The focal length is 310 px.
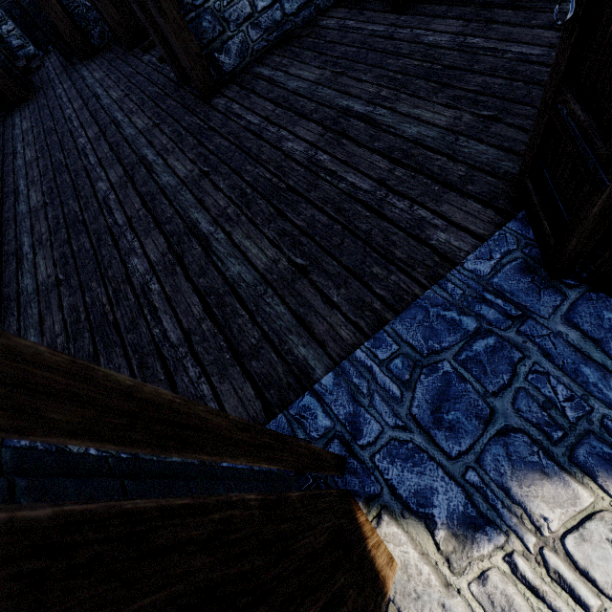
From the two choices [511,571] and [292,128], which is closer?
[511,571]

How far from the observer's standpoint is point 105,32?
27.3ft

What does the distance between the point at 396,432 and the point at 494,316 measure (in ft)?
2.81

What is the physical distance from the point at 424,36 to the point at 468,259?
3134mm

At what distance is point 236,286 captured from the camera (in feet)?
8.14

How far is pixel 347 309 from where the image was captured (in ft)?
6.76

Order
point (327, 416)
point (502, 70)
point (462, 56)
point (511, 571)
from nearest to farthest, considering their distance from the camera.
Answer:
point (511, 571) < point (327, 416) < point (502, 70) < point (462, 56)

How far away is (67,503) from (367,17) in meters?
5.71

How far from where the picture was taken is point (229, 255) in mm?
2688

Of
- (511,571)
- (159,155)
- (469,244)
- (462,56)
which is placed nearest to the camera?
(511,571)

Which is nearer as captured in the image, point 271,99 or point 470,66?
point 470,66

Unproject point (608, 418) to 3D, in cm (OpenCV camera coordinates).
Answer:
(135, 50, 137)

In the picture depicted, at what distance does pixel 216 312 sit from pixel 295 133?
2212 millimetres

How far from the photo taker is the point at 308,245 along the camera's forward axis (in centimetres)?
246

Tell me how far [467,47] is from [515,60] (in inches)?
23.1

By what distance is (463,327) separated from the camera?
176 cm

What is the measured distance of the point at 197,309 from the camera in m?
2.50

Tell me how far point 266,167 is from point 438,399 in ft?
8.98

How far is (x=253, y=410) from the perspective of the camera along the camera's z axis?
1.92 meters

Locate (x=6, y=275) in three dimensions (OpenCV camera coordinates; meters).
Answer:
(-3.71, -0.37, 3.79)

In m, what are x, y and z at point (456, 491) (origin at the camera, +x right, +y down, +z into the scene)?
(0.69, 0.85, 1.41)

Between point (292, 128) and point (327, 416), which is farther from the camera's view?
point (292, 128)

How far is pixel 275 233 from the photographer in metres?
2.64
